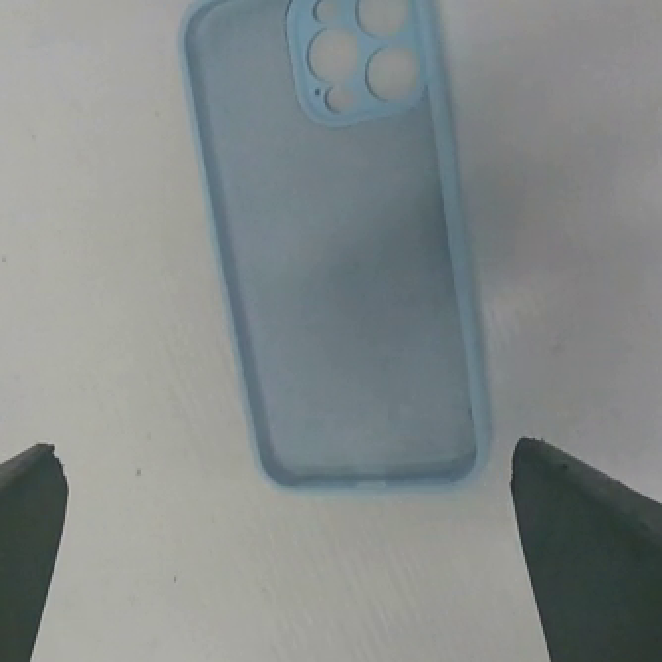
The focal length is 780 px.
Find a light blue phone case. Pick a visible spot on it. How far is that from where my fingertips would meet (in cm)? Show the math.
Where the fingertips would meet: at (288, 458), depth: about 14.9 cm
Light blue phone case: at (326, 163), depth: about 24.7 cm
Forward = object depth - fingertip depth = 24.7 - 14.9 = 9.8 cm
Right of the fingertips: about 1.1 cm
Down from the fingertips: about -8.3 cm
Straight-line distance = sqrt(forward^2 + right^2 + down^2) = sqrt(9.8^2 + 1.1^2 + (-8.3)^2) = 12.9 cm
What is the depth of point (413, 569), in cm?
26.7
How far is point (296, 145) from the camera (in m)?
0.249
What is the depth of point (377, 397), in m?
0.256
